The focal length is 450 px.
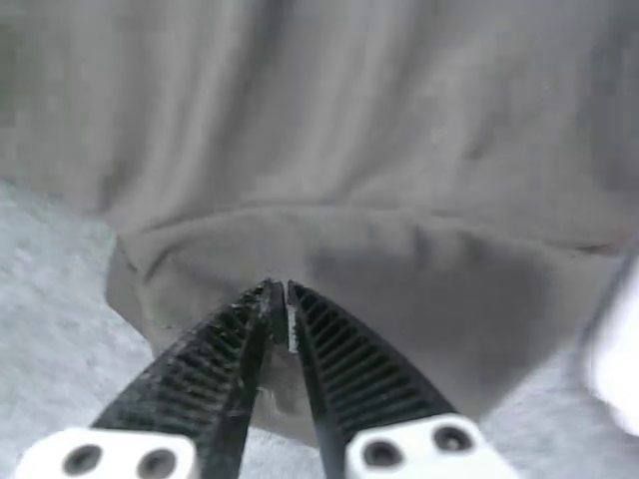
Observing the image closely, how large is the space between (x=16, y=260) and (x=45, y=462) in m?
0.091

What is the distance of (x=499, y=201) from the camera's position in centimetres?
13.3

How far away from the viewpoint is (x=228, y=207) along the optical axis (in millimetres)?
136

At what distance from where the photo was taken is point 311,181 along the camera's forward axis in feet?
0.437

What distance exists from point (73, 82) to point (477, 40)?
4.34 inches

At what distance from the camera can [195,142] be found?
0.424 feet

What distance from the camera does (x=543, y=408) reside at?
0.519 feet

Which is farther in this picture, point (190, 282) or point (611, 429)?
point (611, 429)

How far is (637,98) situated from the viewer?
123 millimetres

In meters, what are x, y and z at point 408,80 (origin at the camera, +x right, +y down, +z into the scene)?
(0.026, -0.042, 0.124)

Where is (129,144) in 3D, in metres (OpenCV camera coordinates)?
(-0.053, -0.026, 0.131)

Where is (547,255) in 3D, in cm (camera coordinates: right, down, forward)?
(6.9, 0.6, 13.6)

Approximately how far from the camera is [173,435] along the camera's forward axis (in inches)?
3.06

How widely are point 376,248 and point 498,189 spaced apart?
0.128 feet

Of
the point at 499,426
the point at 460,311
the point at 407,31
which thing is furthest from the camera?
the point at 499,426

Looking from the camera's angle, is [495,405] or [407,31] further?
[495,405]

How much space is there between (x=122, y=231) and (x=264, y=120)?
2.11 inches

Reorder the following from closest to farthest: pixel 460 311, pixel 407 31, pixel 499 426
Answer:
pixel 407 31 → pixel 460 311 → pixel 499 426

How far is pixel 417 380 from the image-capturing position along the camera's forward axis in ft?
0.302

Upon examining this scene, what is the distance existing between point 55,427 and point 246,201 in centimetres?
11.0

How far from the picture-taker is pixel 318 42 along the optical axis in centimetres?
12.3

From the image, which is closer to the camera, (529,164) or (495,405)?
(529,164)

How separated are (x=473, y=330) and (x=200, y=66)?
0.368 feet
